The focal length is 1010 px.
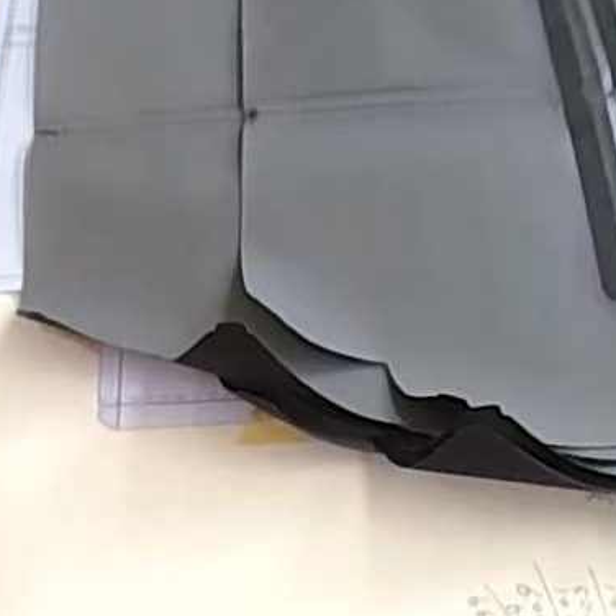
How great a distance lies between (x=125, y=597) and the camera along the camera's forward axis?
0.28 meters

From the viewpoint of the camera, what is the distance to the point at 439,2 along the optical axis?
0.41m

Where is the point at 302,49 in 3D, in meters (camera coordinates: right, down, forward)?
(-0.002, -0.098, 0.407)

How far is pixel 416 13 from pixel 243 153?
9.3 cm

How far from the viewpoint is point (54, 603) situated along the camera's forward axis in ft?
0.92

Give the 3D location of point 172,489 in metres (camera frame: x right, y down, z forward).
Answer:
(-0.041, 0.055, 0.301)

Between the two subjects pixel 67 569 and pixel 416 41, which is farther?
pixel 416 41

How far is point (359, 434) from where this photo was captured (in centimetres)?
29.8

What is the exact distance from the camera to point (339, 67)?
397 mm

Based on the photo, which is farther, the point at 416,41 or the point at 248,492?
the point at 416,41

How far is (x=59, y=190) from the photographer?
37.3 cm

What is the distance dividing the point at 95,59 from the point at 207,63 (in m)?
0.04

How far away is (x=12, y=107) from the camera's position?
1.319 ft

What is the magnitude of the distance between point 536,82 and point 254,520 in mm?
205

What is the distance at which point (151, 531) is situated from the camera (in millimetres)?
292

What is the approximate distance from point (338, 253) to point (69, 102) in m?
0.13

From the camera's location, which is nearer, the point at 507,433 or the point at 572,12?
the point at 507,433

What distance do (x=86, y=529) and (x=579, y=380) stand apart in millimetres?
159

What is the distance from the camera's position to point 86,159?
384mm

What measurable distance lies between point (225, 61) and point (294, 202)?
84mm

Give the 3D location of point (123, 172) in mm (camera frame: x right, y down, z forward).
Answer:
(-67, -48, 379)
